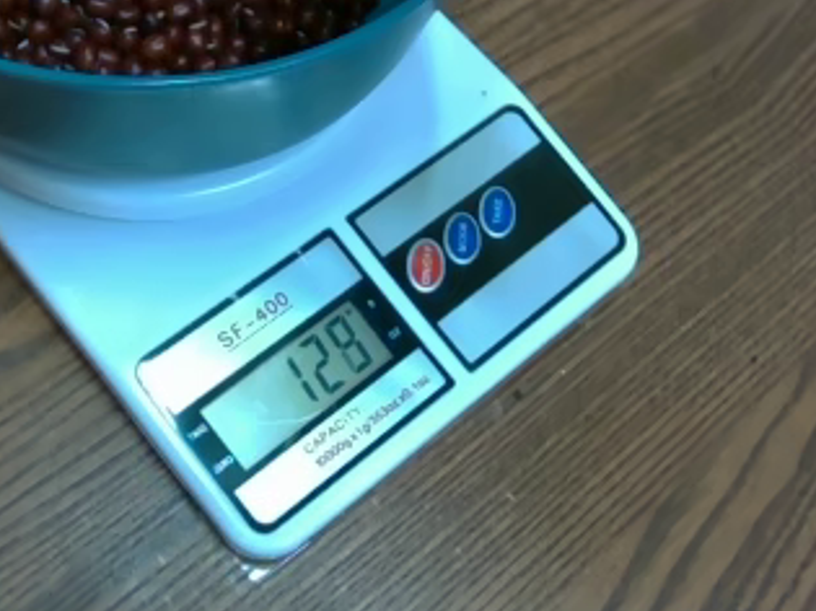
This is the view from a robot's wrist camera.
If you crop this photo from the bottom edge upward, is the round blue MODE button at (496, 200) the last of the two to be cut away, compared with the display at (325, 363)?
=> Yes.
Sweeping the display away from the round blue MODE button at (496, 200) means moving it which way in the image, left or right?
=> Left.
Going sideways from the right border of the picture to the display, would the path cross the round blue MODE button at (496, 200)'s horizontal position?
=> Yes.
